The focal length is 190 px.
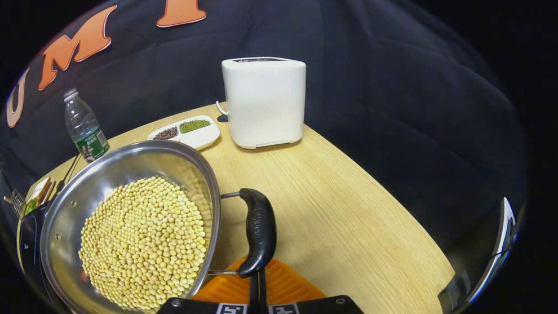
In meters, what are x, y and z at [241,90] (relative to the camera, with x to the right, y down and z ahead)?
(-0.045, -0.099, 0.217)

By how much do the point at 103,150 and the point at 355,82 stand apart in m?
0.742

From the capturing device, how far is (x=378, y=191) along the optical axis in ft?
0.718

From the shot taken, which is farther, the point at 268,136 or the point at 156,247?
the point at 268,136

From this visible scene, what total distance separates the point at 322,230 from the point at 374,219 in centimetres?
7.0

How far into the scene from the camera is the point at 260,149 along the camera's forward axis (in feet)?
0.958

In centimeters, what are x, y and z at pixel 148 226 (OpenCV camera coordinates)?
(-14.6, 8.6, 14.9)

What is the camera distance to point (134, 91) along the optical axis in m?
0.384

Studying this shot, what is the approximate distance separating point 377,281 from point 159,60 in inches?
27.57

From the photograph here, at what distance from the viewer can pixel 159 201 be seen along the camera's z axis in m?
0.180

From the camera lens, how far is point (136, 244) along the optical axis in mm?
127

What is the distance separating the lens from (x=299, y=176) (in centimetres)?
24.2

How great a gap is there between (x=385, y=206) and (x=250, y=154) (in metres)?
0.215

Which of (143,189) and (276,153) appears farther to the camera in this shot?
(276,153)

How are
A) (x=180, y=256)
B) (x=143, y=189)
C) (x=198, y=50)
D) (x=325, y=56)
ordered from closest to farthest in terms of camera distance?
(x=180, y=256) < (x=143, y=189) < (x=198, y=50) < (x=325, y=56)

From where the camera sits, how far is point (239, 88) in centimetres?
21.5

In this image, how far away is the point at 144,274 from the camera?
0.100 meters

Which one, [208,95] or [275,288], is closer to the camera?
[275,288]

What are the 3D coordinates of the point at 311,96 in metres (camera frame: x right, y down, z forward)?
(0.135, -0.274, 0.671)

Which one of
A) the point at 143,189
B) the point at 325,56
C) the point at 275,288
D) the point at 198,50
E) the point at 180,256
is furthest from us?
the point at 325,56

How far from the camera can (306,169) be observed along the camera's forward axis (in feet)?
0.831

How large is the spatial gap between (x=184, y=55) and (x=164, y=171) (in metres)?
0.448

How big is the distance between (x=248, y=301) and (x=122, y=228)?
0.621ft
